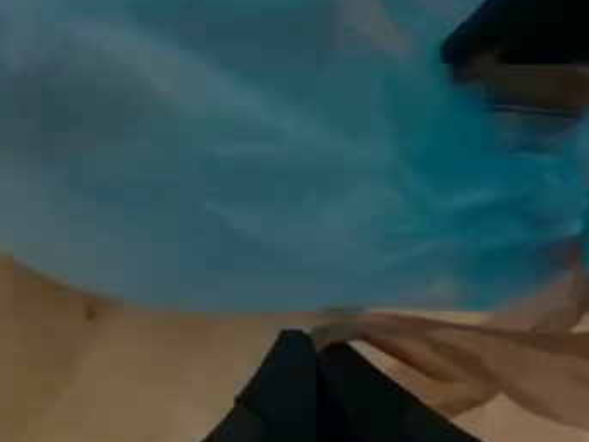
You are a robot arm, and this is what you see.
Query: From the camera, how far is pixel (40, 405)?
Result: about 0.226 meters
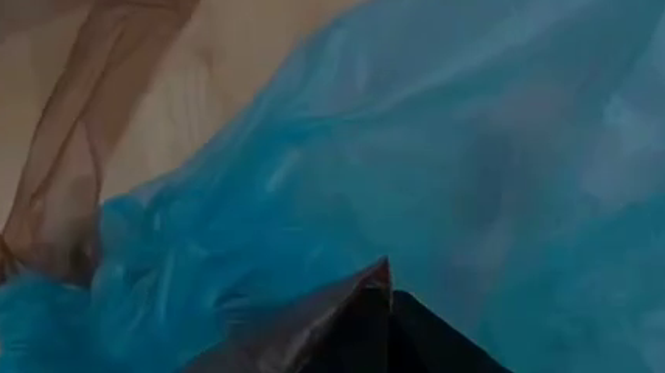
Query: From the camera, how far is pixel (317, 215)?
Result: about 0.236 meters
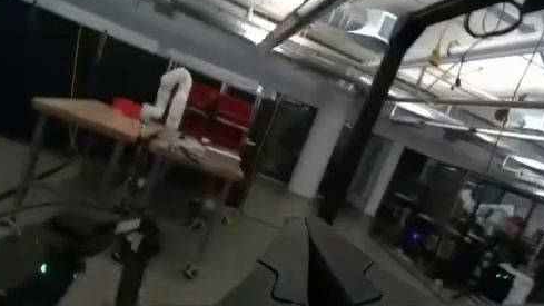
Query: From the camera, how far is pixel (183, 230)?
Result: about 3.651 meters
